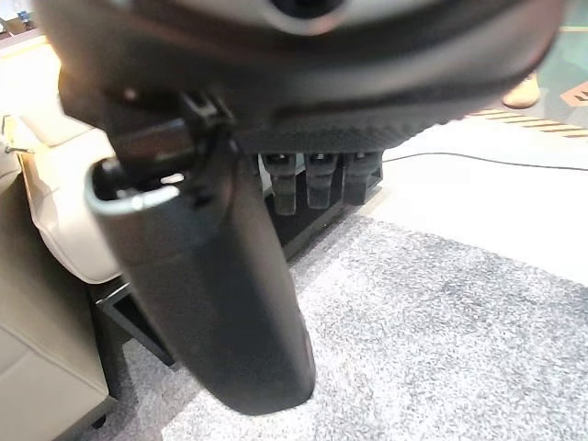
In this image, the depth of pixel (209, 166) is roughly 5.9cm.
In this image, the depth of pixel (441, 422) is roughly 34.8cm.
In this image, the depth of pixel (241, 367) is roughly 7.9cm.
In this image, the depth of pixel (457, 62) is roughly 5.0cm.
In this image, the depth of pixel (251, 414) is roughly 9.4cm.
